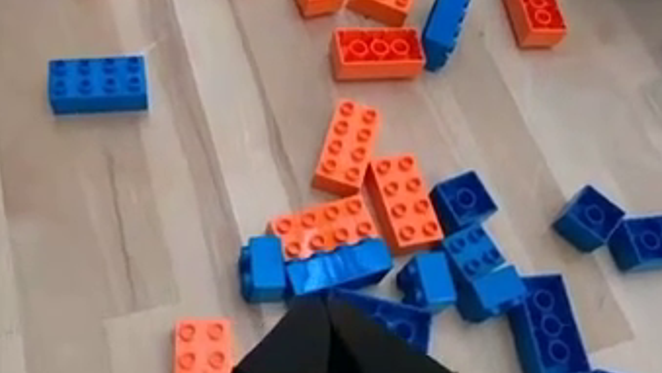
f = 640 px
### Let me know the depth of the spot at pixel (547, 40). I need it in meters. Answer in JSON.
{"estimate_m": 0.521}

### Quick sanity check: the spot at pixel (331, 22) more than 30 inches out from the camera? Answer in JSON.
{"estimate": false}

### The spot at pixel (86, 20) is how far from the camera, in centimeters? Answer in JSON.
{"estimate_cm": 45.5}

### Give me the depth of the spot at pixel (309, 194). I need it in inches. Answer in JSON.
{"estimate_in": 16.9}

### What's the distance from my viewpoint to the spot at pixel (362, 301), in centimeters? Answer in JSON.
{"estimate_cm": 37.9}

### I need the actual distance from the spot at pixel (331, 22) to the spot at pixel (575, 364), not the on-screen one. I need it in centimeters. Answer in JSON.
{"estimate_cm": 29.6}

